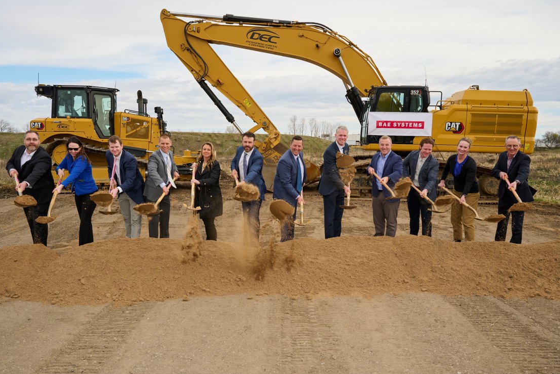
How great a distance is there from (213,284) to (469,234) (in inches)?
155

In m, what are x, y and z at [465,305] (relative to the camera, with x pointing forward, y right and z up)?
(4.56, 1.91, -1.23)

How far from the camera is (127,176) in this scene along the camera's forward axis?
596 centimetres

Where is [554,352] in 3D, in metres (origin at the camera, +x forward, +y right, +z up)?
(3.55, 2.19, -1.33)

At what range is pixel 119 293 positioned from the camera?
4.75 m

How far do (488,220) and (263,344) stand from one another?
3.88 metres

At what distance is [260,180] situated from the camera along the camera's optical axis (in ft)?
20.2

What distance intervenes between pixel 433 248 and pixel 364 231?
3148mm

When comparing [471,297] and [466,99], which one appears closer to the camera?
[471,297]

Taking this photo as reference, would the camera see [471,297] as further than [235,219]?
No

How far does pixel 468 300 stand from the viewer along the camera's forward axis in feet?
15.4

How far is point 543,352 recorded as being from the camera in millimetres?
3535

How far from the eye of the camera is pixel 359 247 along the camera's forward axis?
5.71 m

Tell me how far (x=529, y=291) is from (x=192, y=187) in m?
4.16

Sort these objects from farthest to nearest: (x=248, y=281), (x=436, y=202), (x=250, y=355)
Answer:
(x=436, y=202) → (x=248, y=281) → (x=250, y=355)

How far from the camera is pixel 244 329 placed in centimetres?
393

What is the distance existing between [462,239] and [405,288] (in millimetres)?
2618

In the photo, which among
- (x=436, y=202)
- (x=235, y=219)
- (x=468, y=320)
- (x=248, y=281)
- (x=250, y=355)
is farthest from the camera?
(x=235, y=219)

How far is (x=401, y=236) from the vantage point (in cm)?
588

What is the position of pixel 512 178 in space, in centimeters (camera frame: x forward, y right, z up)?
(640, 334, 12)

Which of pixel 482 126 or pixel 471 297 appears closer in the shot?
pixel 471 297

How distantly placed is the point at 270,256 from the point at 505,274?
281 centimetres

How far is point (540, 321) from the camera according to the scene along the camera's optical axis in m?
4.20
